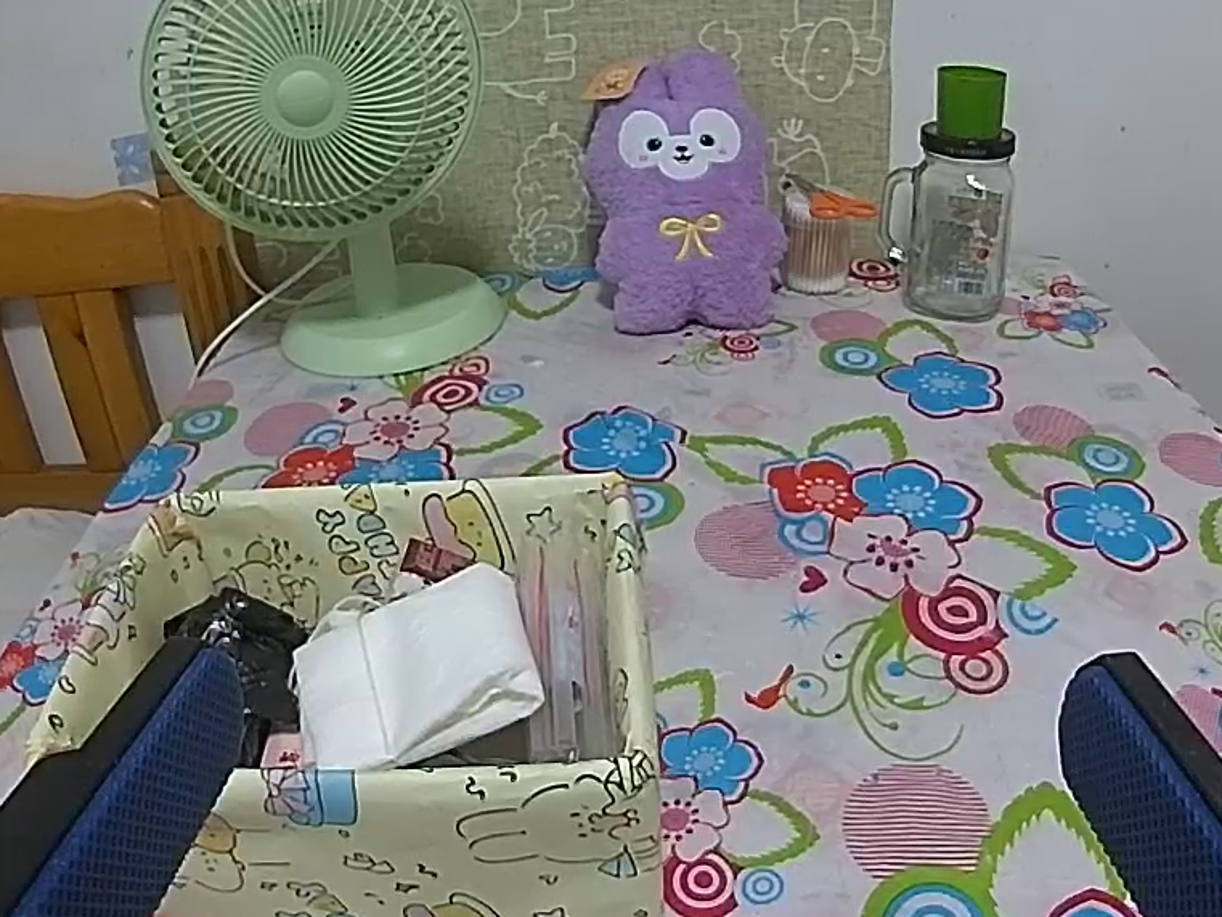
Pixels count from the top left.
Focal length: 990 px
The storage box seen at 442,855 is the goal; which way does the purple plush toy move relative to the camera: farther or closer?
[A] farther
[B] closer
[B] closer
If the robot picked up the green desk fan and set it down at the storage box seen at 442,855, would the object move farther from the camera or closer to the camera?
[A] closer
[B] farther
[A] closer
Compared with the storage box seen at 442,855, is the green lid farther from the camera or closer to it?
[A] farther
[B] closer
[A] farther
In terms of the image's left and right, which way does the green desk fan go to reach the green lid?
[A] left
[B] right
[B] right
Is the purple plush toy less than 6 centimetres wide from edge to edge?
[A] Yes
[B] No
[B] No
Using the storage box seen at 442,855 as the anchor, which vertical direction in the image is the purple plush toy? Pick up or down.
[A] up
[B] down
[A] up
